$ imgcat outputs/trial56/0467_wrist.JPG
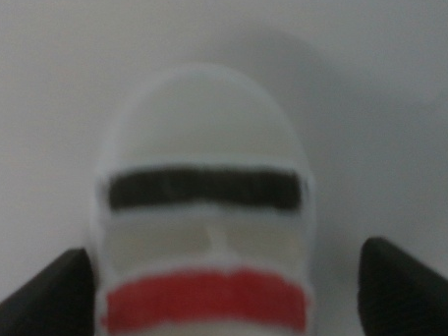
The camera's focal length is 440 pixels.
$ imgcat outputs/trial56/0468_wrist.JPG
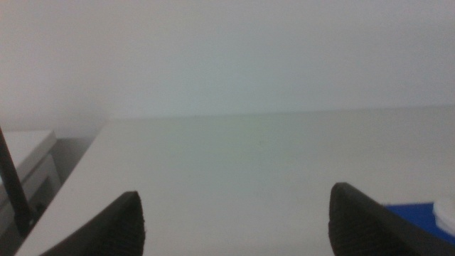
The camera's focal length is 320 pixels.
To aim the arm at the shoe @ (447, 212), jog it 0.249 meters to the right and 0.151 meters down.
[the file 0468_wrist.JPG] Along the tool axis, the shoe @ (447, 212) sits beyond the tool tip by 0.210 meters.
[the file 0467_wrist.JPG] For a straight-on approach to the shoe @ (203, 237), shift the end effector 0.006 meters to the left and 0.023 meters up.
